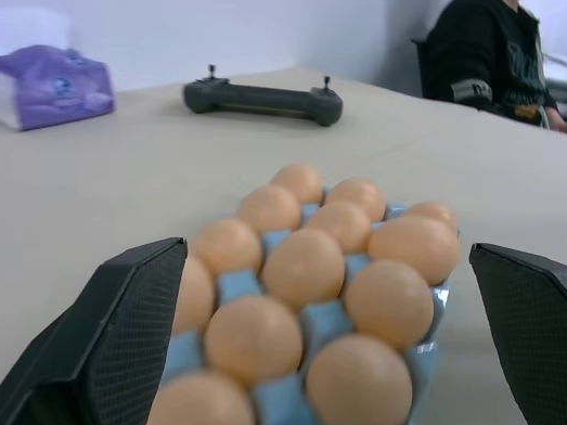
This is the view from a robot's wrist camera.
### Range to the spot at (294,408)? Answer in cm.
Around 14.5 cm.

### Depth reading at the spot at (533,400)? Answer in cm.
Around 7.3 cm.

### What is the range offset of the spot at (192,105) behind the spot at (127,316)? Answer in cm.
Around 50.6 cm.

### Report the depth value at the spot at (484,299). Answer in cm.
Around 9.7 cm.

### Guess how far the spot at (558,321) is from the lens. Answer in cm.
Around 6.8 cm.

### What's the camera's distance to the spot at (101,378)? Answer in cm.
Around 6.2 cm.

